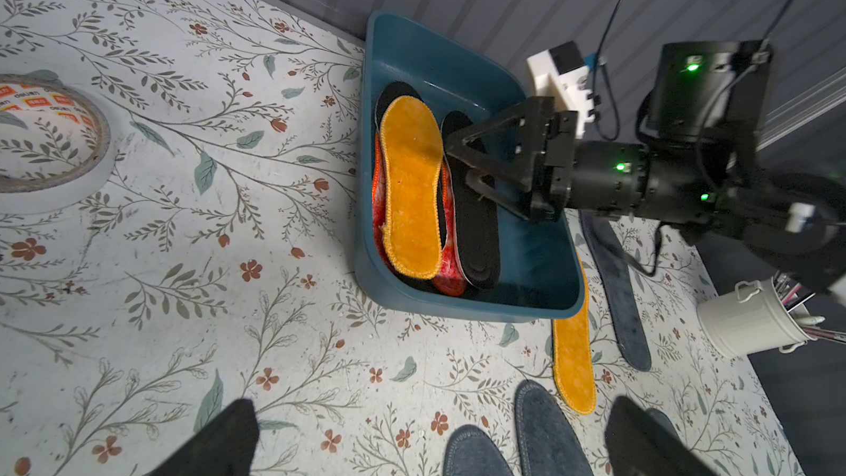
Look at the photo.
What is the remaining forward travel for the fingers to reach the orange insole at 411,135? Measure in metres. About 0.329 m.
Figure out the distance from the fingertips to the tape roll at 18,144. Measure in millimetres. Around 335 mm to the tape roll at 18,144.
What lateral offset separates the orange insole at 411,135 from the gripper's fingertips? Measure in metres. My estimate is 0.021 m to the left.
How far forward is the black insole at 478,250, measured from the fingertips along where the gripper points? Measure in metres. About 0.263 m.
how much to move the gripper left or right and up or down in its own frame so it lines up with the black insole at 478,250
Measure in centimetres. You'd move 5.2 cm to the right and 11.8 cm down.
